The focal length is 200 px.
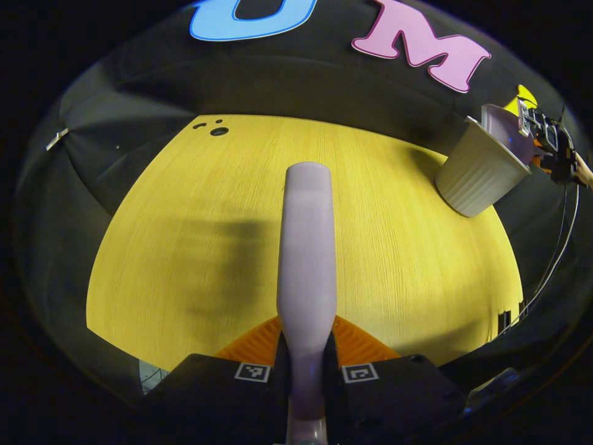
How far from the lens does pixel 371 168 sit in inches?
17.17

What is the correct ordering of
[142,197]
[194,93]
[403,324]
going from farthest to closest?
1. [194,93]
2. [142,197]
3. [403,324]

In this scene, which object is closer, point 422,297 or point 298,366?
point 298,366

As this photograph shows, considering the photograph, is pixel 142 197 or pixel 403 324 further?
pixel 142 197

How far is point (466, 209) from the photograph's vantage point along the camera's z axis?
1.203ft

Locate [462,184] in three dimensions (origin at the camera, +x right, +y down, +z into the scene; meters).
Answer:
(0.400, -0.109, 0.346)

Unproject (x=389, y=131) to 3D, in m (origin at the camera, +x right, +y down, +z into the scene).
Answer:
(0.295, -0.336, 0.524)

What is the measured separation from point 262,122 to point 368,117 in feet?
1.041

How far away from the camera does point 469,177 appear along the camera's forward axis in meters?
0.317

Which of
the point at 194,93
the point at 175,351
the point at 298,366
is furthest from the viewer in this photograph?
the point at 194,93

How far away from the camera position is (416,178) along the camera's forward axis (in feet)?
1.453

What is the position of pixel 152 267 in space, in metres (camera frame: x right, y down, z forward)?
(-0.227, 0.079, 0.243)

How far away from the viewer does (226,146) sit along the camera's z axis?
429mm

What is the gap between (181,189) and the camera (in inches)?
13.34

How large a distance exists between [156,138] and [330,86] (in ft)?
1.963

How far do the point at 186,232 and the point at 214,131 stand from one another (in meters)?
0.359

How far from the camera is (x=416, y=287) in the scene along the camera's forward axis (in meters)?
0.270

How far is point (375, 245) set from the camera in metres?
0.312

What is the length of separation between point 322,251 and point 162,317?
10.33 inches

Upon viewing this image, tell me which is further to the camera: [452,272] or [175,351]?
[452,272]

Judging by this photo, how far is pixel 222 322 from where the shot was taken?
21.6 cm

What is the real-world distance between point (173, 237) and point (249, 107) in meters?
0.477

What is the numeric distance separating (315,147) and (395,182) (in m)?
0.218
